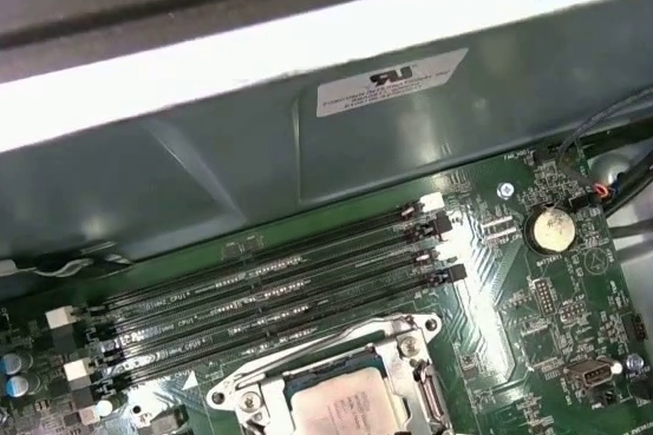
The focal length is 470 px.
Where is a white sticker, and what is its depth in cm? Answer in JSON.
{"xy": [407, 78], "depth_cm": 9.3}
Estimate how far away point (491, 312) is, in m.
0.209
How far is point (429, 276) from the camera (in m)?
0.199
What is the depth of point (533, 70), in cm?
11.3
